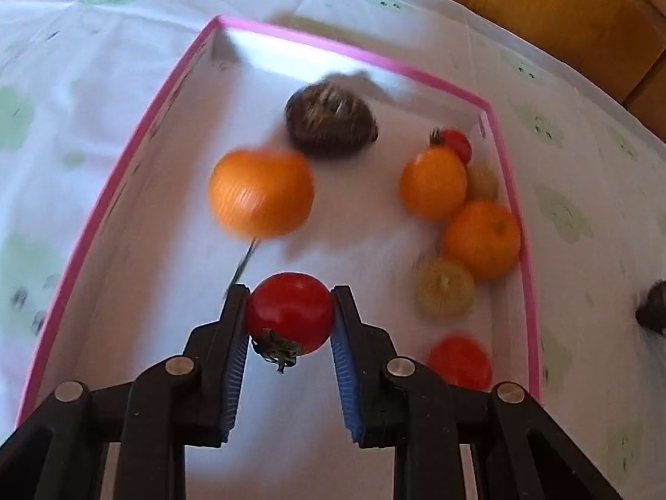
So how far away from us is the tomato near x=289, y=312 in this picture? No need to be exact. approx. 10cm
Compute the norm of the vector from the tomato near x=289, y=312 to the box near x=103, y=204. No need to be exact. approx. 8cm
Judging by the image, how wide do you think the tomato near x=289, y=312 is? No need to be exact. approx. 3cm
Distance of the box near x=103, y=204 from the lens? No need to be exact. approx. 13cm
